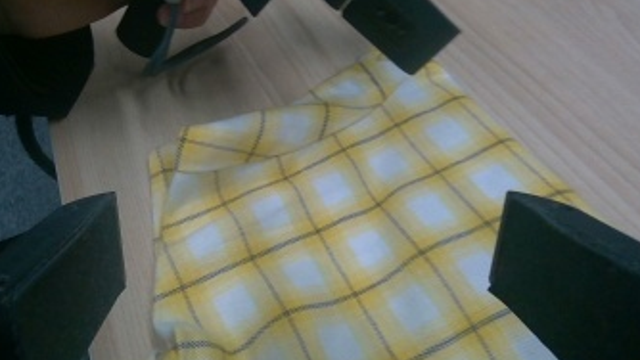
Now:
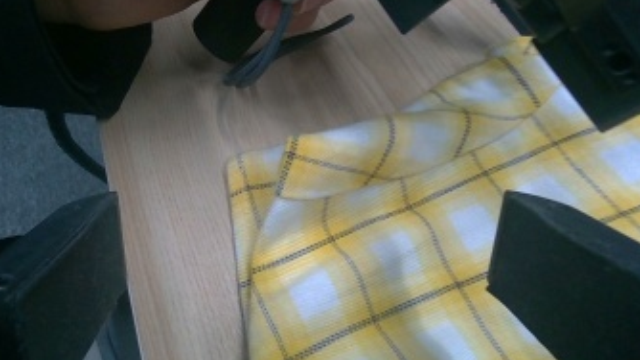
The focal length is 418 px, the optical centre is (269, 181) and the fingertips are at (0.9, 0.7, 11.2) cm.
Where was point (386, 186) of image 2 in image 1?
[265, 162]
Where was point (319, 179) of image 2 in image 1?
[206, 157]
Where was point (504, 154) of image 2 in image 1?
[358, 135]
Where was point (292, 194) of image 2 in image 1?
[186, 168]
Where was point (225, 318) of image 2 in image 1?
[142, 265]
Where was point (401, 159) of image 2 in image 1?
[273, 141]
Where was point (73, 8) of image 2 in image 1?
[13, 23]
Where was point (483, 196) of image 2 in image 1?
[341, 167]
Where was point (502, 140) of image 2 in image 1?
[357, 125]
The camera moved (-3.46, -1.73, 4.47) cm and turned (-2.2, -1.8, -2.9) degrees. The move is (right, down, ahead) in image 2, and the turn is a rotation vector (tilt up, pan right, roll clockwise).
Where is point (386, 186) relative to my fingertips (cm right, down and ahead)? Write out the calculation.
In image 1: (265, 162)
Lens distortion: small
With the camera's turn undone = (265, 162) rotated by (2.2, 1.8, 2.9) degrees = (280, 146)
Disparity in x = 280 - 386 = -106 px
Pixels from centre = 280 - 269 = 11 px
Depth = (focal length * move right - pixels from centre * move ahead) / disparity = (418 * (-3.46) - 11 * 4.47) / (-106) = (-1446.28 - 49.17) / (-106) = -1495.45 / (-106) = 14.1 cm
Right of the camera = (x - centre x) * depth / focal length = (386 - 269) * 14.1 / 418 = 3.9 cm
Down from the camera = (y - centre y) * depth / focal length = (186 - 181) * 14.1 / 418 = 0.2 cm
From the fingertips = (right, down, depth) - fingertips = (3.9, 0.2, 14.1) - (0.9, 0.7, 11.2) = (3.0, -0.5, 2.9) cm
Is that point where the fingertips would close? no
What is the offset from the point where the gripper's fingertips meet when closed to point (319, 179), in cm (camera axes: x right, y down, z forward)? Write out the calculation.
In image 1: (206, 157)
Lens distortion: small
With the camera's turn undone = (206, 157) rotated by (2.2, 1.8, 2.9) degrees = (221, 138)
Disparity in x = 221 - 319 = -98 px
Pixels from centre = 221 - 269 = -48 px
Depth = (focal length * move right - pixels from centre * move ahead) / disparity = (418 * (-3.46) - (-48) * 4.47) / (-98) = (-1446.28 - (-214.56)) / (-98) = -1231.72 / (-98) = 12.6 cm
Right of the camera = (x - centre x) * depth / focal length = (319 - 269) * 12.6 / 418 = 1.5 cm
Down from the camera = (y - centre y) * depth / focal length = (179 - 181) * 12.6 / 418 = -0.1 cm
From the fingertips = (right, down, depth) - fingertips = (1.5, -0.1, 12.6) - (0.9, 0.7, 11.2) = (0.6, -0.8, 1.4) cm
Is that point where the fingertips would close? no
